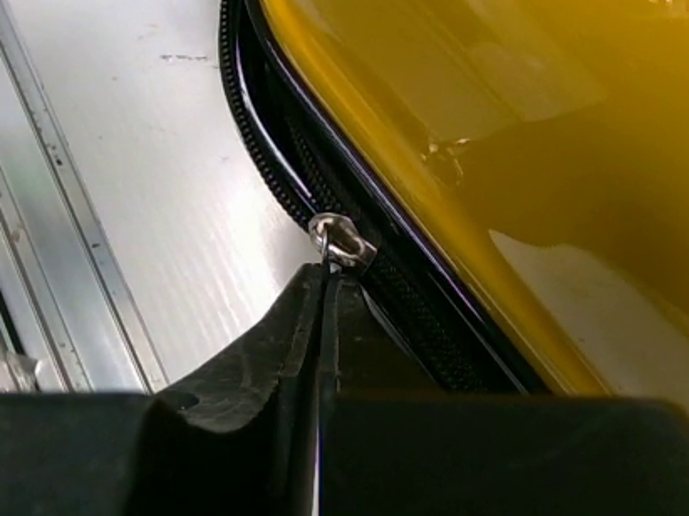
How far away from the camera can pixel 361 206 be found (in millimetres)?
141

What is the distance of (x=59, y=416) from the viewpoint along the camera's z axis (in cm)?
3.4

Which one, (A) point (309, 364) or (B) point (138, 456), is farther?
(A) point (309, 364)

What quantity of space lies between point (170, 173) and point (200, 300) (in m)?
0.056

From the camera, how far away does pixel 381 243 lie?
0.459 feet

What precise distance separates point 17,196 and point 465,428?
283 mm

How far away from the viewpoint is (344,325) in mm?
106

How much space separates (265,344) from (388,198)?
0.048 metres

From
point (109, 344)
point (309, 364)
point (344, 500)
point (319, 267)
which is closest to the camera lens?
point (344, 500)

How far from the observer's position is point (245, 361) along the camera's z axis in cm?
9.2

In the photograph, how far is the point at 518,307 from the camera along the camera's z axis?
126 mm

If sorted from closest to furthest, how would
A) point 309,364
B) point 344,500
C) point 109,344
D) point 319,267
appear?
point 344,500 → point 309,364 → point 319,267 → point 109,344

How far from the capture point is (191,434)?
4.3cm

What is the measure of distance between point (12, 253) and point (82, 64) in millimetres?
88

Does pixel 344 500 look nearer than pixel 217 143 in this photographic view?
Yes

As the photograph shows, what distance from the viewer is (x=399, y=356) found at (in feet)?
0.310

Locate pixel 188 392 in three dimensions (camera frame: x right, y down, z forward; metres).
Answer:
(-0.019, 0.016, 0.080)

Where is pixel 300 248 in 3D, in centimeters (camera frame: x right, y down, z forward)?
(-1.8, -0.4, 26.8)

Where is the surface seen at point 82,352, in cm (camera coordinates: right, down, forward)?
(-10.3, 3.7, 26.2)

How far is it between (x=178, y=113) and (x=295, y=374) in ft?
0.712

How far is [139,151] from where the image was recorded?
0.911 feet

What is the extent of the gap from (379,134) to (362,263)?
0.029 m

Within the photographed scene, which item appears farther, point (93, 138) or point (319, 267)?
point (93, 138)
